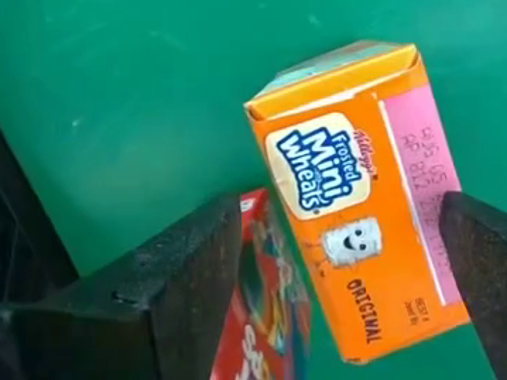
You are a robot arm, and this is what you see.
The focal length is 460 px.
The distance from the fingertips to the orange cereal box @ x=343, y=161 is 15 mm.
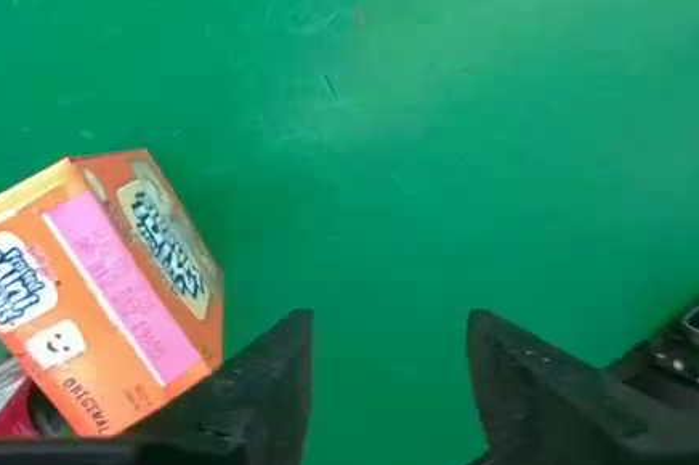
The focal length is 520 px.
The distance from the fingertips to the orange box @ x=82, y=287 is 79 mm.
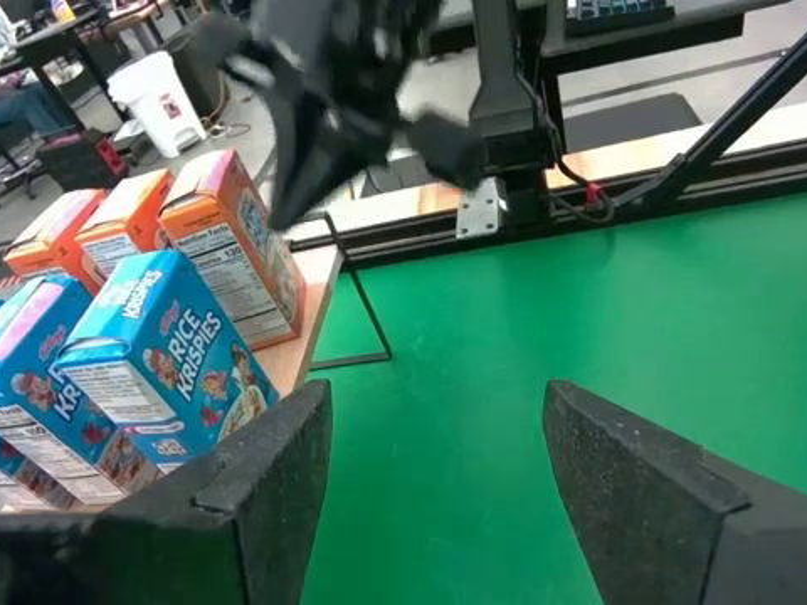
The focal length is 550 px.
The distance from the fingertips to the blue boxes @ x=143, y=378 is 176 mm.
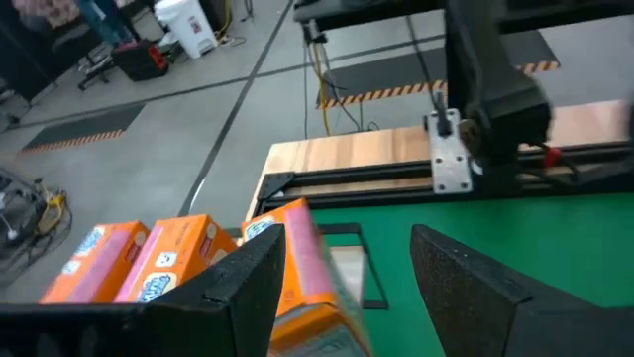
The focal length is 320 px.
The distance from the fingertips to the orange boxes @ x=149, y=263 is 143 mm.
